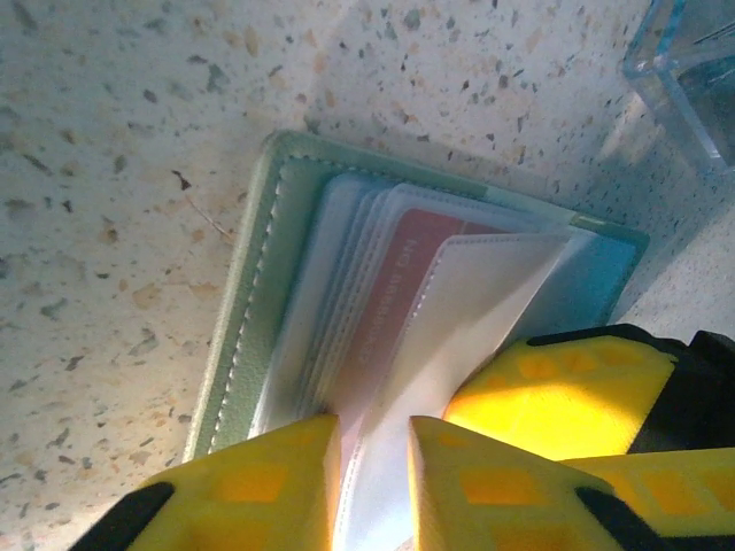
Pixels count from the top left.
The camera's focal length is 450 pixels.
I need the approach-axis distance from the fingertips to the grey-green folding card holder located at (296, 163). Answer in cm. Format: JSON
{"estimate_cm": 0.7}
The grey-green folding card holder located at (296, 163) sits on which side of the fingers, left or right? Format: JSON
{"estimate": "left"}
